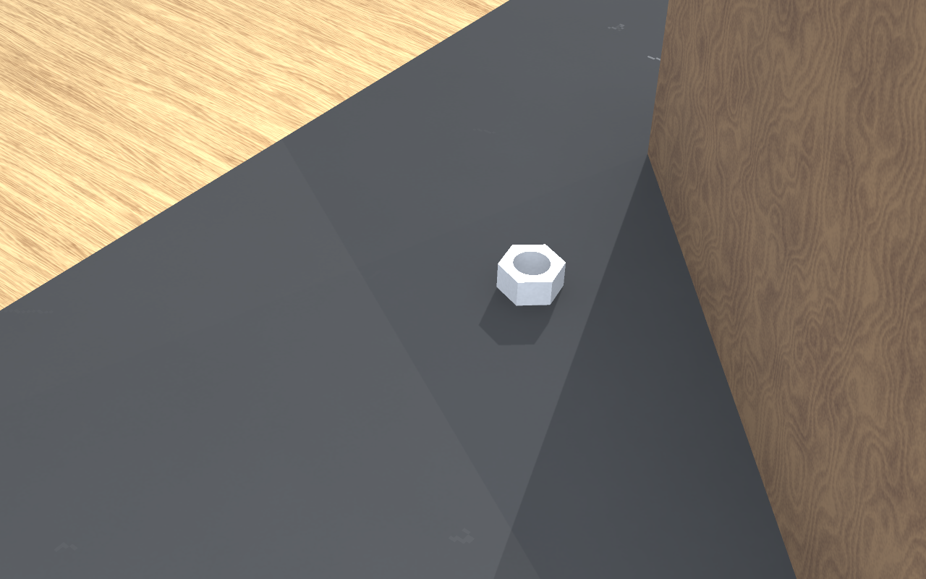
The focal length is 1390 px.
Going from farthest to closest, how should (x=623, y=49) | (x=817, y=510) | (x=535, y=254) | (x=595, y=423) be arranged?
(x=623, y=49) > (x=535, y=254) > (x=595, y=423) > (x=817, y=510)

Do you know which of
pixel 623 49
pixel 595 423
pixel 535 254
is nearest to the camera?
pixel 595 423

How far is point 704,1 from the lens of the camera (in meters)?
0.290

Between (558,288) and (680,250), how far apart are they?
0.033m

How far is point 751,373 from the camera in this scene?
0.883ft

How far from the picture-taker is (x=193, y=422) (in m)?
0.272

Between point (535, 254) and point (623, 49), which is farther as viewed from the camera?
point (623, 49)

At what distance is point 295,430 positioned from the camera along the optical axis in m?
0.271

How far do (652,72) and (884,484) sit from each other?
19.2cm

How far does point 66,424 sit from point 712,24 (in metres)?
0.152

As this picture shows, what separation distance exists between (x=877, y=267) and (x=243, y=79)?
5.777 ft

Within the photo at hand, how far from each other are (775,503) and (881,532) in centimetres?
5.0

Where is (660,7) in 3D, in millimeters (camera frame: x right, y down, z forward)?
(57, -82, 404)

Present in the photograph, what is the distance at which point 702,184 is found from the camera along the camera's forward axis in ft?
0.978

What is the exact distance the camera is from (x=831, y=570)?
230 millimetres

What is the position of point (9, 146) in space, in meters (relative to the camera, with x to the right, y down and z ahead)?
(-0.576, -0.181, 1.769)

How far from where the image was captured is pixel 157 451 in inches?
10.49

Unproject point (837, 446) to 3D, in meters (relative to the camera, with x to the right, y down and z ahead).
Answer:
(0.060, 0.025, 0.224)

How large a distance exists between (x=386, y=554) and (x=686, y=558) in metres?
0.054

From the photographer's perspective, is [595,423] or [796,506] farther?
[595,423]

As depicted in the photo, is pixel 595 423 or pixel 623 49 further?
pixel 623 49

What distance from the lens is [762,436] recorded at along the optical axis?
26.4 centimetres

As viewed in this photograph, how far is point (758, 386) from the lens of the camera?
26.5cm
